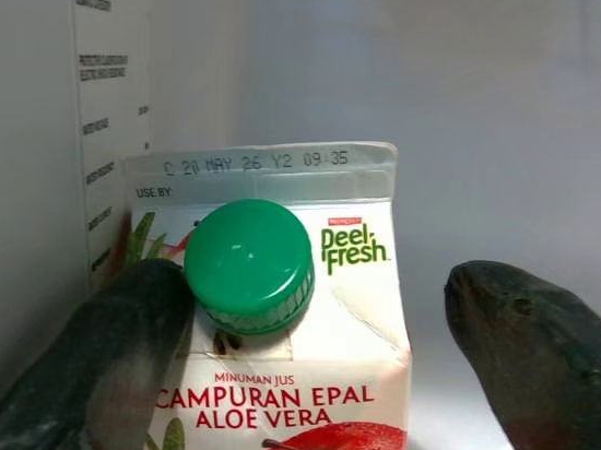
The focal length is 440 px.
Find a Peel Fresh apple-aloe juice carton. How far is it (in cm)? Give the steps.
Pixel: (280, 416)
Opposite edges: (186, 338), (403, 323)
Size in the image = √((403 − 186)² + (338 − 323)²) = 218 px
Real size ≈ 4.6 cm
Distance from the camera = focal length × real size ÷ size in the image = 440 × 4.6 ÷ 218 = 9.3 cm
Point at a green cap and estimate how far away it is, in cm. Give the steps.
Pixel: (248, 258)
Opposite edges: (240, 200), (257, 333)
Size in the image = √((257 − 240)² + (333 − 200)²) = 134 px
Real size ≈ 2.7 cm
Distance from the camera = focal length × real size ÷ size in the image = 440 × 2.7 ÷ 134 = 8.9 cm
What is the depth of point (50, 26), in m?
0.08
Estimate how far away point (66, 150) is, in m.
0.09
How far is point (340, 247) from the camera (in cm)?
9.9
